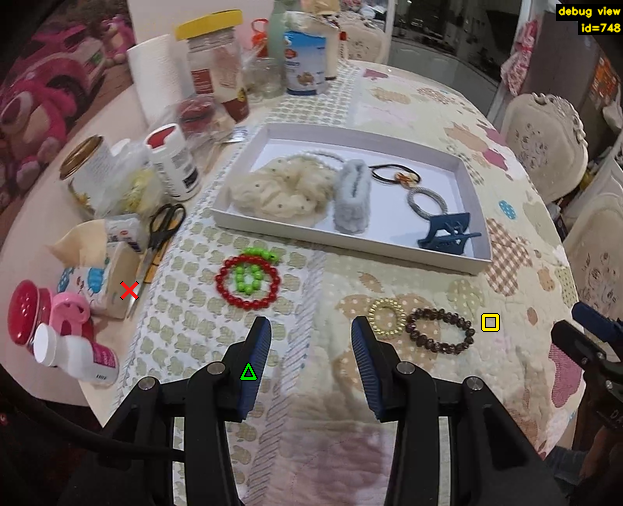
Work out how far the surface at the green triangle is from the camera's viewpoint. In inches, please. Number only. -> 3.1
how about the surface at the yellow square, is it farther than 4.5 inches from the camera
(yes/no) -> Yes
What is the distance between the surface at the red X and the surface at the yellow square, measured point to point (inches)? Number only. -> 17.3
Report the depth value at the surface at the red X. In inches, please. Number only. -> 9.2
